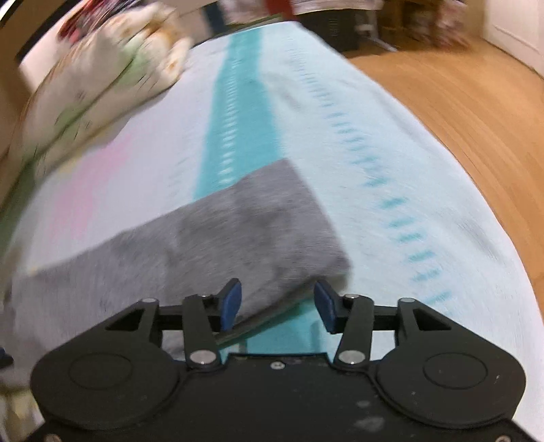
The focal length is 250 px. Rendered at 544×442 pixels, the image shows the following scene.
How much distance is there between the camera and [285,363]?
0.06 meters

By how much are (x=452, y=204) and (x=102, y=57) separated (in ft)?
2.35

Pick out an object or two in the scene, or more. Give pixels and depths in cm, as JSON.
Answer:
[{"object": "wooden floor", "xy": [476, 101], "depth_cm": 80.7}]

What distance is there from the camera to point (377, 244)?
0.628ft

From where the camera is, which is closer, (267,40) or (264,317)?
(264,317)

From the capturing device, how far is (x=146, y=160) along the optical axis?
358 mm

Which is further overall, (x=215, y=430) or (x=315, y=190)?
(x=315, y=190)

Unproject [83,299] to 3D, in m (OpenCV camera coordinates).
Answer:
(-0.228, 0.088, 0.224)

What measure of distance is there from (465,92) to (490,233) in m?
1.20

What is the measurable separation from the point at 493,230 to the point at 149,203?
376 millimetres

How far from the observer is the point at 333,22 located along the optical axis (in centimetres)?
113.7

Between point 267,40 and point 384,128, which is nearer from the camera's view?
point 384,128

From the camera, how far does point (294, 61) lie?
457mm

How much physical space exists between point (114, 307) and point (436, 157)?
366 millimetres

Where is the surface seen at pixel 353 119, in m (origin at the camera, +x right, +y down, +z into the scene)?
(0.094, -0.132, 0.289)

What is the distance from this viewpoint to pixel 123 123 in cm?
51.6

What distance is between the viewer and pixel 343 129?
28.3cm

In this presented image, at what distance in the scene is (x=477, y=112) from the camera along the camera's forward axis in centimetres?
76.8
